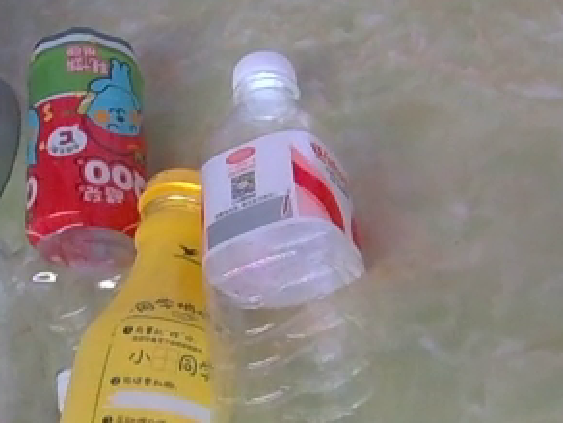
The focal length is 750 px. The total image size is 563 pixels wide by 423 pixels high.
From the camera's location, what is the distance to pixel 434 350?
1.001 feet

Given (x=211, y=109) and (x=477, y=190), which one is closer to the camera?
(x=477, y=190)

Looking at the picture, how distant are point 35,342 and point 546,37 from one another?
29.6 cm

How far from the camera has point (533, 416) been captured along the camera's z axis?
0.891 feet

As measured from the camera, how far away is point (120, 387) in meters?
0.291

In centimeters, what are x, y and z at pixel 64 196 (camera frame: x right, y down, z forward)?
(-10.5, -0.7, 38.3)

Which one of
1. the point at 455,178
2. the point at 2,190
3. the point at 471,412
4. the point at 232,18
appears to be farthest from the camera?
the point at 2,190

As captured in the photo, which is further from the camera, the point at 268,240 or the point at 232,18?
the point at 232,18

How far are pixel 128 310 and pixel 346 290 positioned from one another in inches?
3.65

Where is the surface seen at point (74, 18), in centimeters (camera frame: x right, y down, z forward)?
(-15.2, -14.2, 58.0)

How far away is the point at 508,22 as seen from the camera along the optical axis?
0.369 m

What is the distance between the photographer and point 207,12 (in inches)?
19.73

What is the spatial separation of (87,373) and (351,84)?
0.658 feet

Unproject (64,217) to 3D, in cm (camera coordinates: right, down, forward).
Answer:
(-10.5, 0.3, 38.0)

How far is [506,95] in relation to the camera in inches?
13.71

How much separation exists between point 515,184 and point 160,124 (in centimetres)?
23.0

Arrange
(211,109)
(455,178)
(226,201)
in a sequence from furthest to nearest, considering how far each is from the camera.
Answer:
(211,109) → (455,178) → (226,201)

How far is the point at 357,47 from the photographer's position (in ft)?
1.361

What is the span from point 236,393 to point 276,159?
9.7cm

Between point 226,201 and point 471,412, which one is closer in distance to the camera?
point 471,412

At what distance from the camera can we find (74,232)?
1.250ft

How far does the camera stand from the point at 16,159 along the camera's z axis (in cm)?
52.9

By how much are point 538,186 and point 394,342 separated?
0.092 meters
